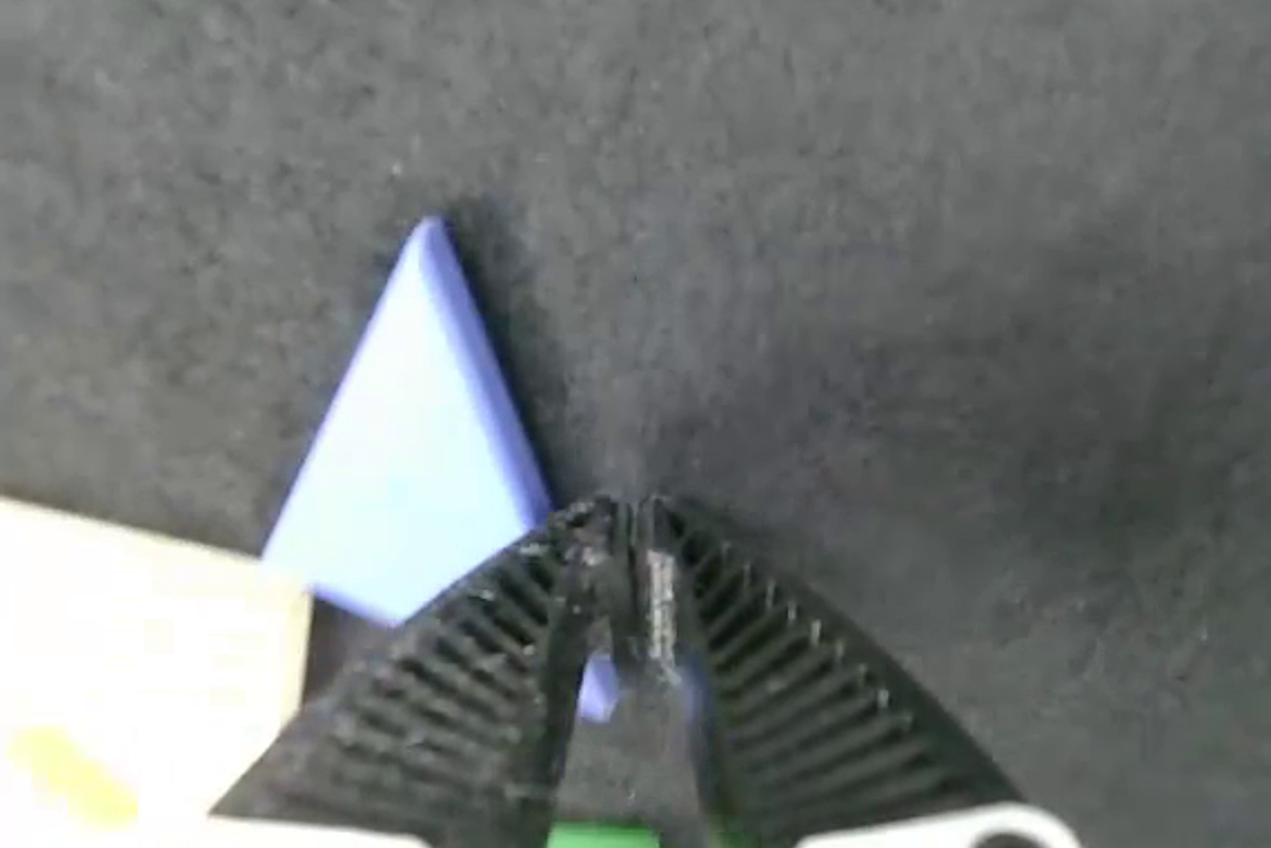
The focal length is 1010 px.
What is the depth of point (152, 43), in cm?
10.3
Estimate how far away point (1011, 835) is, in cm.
7.7
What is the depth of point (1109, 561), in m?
0.128
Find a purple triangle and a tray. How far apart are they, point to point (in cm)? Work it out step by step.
Purple triangle: at (415, 448), depth ~ 11.7 cm
Tray: at (130, 628), depth ~ 13.1 cm
Difference in the image plane ~ 4.7 cm
Depth difference = 13.1 - 11.7 = 1.4 cm
Straight-line distance = sqrt(difference in the image plane**2 + depth difference**2) = sqrt(4.7**2 + 1.4**2) = 4.9 cm
